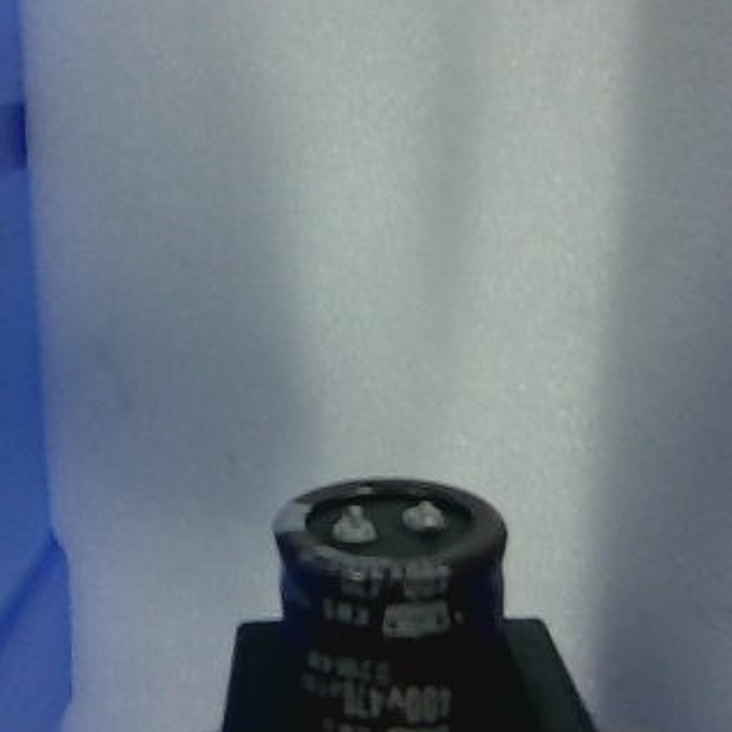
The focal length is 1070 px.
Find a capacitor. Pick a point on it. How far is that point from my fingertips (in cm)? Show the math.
Where the fingertips would meet: pixel (391, 685), depth ≈ 16.0 cm
Capacitor: pixel (389, 580), depth ≈ 12.6 cm
Forward = object depth − fingertip depth = 12.6 − 16.0 = -3.4 cm
Right of the fingertips ≈ -0.3 cm
Down from the fingertips ≈ -2.5 cm
Total distance = √(forward² + right² + down²) = √((-3.4)² + (-0.3)² + (-2.5)²) = 4.2 cm
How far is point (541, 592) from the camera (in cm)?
22.1
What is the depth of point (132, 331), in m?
0.21
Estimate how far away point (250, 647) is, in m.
0.15
